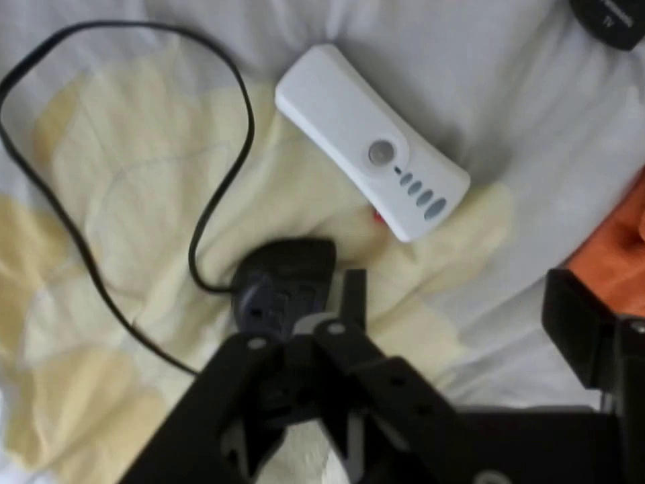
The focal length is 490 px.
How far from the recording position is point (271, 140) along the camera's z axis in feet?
1.009

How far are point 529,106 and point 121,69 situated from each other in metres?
0.240

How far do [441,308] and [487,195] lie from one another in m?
0.098

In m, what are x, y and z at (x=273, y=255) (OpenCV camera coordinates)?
(-0.033, 0.009, 0.334)

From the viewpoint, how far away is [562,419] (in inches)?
3.53

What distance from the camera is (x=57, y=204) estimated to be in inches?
12.93

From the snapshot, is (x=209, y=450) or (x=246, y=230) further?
(x=246, y=230)

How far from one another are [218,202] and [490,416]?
260mm

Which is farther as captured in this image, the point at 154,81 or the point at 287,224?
the point at 287,224

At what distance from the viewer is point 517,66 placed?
28.2 cm

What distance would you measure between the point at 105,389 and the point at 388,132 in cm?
30.8

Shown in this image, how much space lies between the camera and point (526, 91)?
29.0 centimetres

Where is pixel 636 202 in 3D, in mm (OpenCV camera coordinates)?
(210, -27, 314)

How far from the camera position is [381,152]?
28.5cm

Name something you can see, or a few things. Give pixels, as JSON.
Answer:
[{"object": "black cord", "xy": [77, 236]}]

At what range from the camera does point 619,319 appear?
0.123m

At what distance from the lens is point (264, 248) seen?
33.8 centimetres

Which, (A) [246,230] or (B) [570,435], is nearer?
(B) [570,435]
